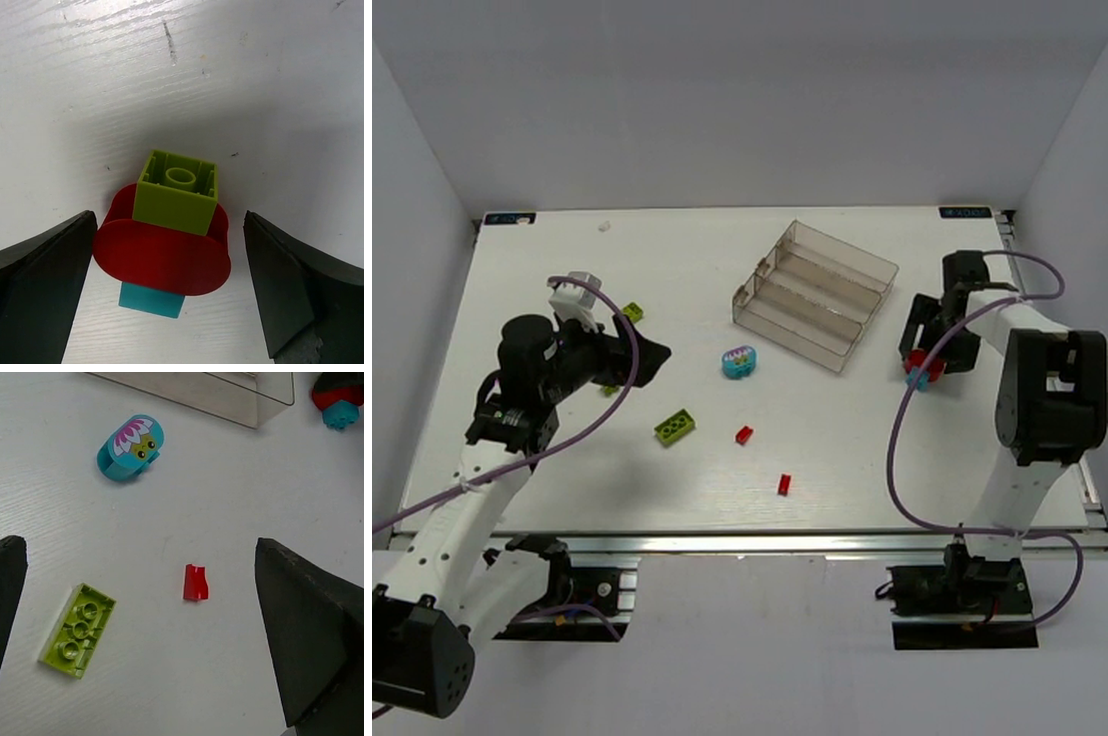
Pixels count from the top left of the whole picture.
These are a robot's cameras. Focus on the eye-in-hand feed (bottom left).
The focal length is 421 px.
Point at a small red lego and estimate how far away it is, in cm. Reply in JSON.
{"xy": [196, 582], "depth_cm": 38.3}
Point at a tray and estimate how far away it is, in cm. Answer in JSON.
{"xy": [268, 378], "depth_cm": 49.8}
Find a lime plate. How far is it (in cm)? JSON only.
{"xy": [78, 629], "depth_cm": 32.2}
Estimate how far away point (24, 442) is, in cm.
36.6
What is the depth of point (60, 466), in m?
0.373
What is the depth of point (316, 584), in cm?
9.7
